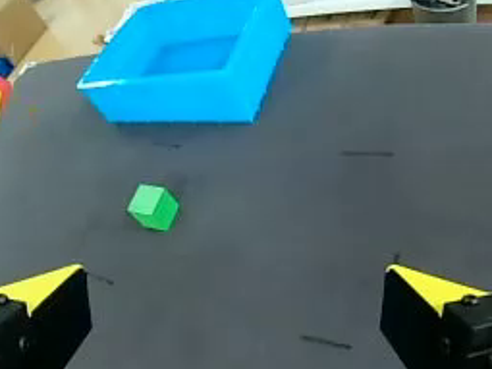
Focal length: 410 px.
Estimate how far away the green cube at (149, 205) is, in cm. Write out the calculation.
Actual size ≈ 4.5 cm
Edges: (131, 196), (175, 218)
Apparent size = √((175 − 131)² + (218 − 196)²) = 49 px
Depth = focal length × actual size / apparent size = 410 × 4.5 / 49 = 37.7 cm
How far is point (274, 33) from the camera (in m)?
0.452
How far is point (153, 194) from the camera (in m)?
0.358
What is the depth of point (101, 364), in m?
0.286
